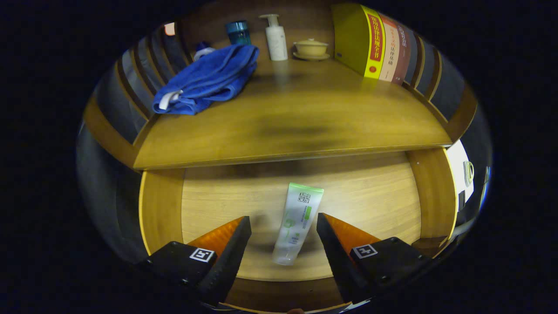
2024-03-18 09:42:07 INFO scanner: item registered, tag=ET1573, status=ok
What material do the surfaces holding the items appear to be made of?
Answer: The items rest on surfaces that look like wood.
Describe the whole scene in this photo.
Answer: A wide-angle view shows a wooden shelf unit with a blue cloth, a pump bottle, a small cup on a saucer and some colorful upright boxes or books on the upper level. Below, a white and green tube lies on a light wooden surface between two dark gripper fingers with orange parts.
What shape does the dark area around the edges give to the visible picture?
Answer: Rounded, like a fisheye view
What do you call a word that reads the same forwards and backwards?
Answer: A palindrome
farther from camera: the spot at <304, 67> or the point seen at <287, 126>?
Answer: The spot at <304, 67>.
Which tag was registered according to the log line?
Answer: ET1573
